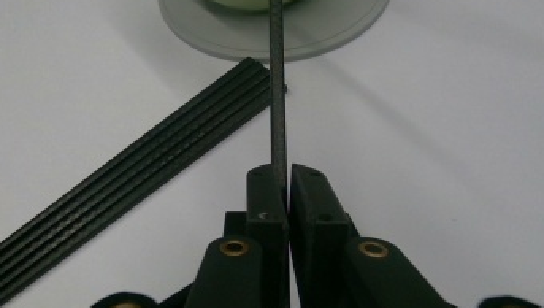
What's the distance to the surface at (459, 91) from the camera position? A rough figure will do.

19 centimeters.

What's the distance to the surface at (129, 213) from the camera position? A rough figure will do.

16 centimeters.

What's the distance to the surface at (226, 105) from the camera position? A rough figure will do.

19 centimeters.

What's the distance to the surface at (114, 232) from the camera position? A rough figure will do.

16 centimeters.

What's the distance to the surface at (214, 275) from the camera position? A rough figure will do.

6 centimeters.

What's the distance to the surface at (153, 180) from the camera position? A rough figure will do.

17 centimeters.

